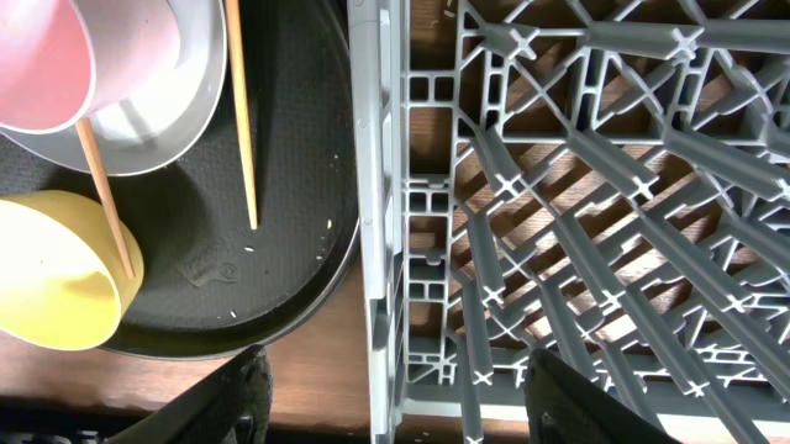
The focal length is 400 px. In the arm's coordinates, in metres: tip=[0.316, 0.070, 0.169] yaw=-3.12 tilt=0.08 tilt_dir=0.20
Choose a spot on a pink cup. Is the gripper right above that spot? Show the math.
Pink cup: pixel (87, 48)
Where the gripper would land: (414, 160)
Gap right in the picture: about -0.135 m
Gap up in the picture: about 0.066 m
Picture right, in the arm's axes = (cos(yaw), sin(yaw)) = (cos(-3.12), sin(-3.12)) = (-1.000, -0.022)
Picture up, in the arm's axes = (-sin(yaw), cos(yaw)) = (0.022, -1.000)
Move = gap right * picture right + gap up * picture up = -0.135 * (-1.000, -0.022) + 0.066 * (0.022, -1.000) = (0.136, -0.063) m
New position = tip + move = (0.316, 0.070) + (0.136, -0.063) = (0.452, 0.007) m
Distance to move = sqrt(0.136^2 + (-0.063)^2) = 0.150 m
Lined up (within 0.02 m)? 0.150 >= 0.02, so no
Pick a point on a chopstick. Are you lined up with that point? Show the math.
Chopstick: pixel (100, 184)
Where the gripper would land: (414, 160)
Gap right in the picture: about -0.195 m
Gap up in the picture: about -0.015 m
Picture right, in the arm's axes = (cos(yaw), sin(yaw)) = (cos(-3.12), sin(-3.12)) = (-1.000, -0.022)
Picture up, in the arm's axes = (-sin(yaw), cos(yaw)) = (0.022, -1.000)
Move = gap right * picture right + gap up * picture up = -0.195 * (-1.000, -0.022) + (-0.015) * (0.022, -1.000) = (0.195, 0.019) m
New position = tip + move = (0.316, 0.070) + (0.195, 0.019) = (0.511, 0.089) m
Distance to move = sqrt(0.195^2 + 0.019^2) = 0.196 m
Lined up (within 0.02 m)? 0.196 >= 0.02, so no
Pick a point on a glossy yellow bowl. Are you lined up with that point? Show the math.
Glossy yellow bowl: pixel (67, 287)
Where the gripper would land: (414, 160)
Gap right in the picture: about -0.273 m
Gap up in the picture: about -0.113 m
Picture right, in the arm's axes = (cos(yaw), sin(yaw)) = (cos(-3.12), sin(-3.12)) = (-1.000, -0.022)
Picture up, in the arm's axes = (-sin(yaw), cos(yaw)) = (0.022, -1.000)
Move = gap right * picture right + gap up * picture up = -0.273 * (-1.000, -0.022) + (-0.113) * (0.022, -1.000) = (0.271, 0.119) m
New position = tip + move = (0.316, 0.070) + (0.271, 0.119) = (0.587, 0.189) m
Distance to move = sqrt(0.271^2 + 0.119^2) = 0.296 m
Lined up (within 0.02 m)? 0.296 >= 0.02, so no
